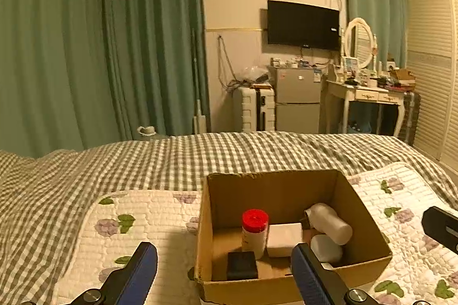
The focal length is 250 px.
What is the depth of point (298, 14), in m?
1.79
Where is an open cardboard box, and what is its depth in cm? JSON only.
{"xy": [228, 288], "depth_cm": 21.6}
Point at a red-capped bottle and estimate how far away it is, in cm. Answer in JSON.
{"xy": [254, 232], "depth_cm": 32.5}
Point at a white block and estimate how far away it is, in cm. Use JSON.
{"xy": [285, 240], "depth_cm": 35.2}
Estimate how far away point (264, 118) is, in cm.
190.8
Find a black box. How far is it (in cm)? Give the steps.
Location: (241, 266)
Edges: (226, 265), (256, 265)
Size in the image = 256 − 226 = 30 px
Physical size ≈ 3.7 cm
Distance = focal length × physical size ÷ size in the image = 250 × 3.7 ÷ 30 = 30.8 cm
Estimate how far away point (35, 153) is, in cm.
103.4
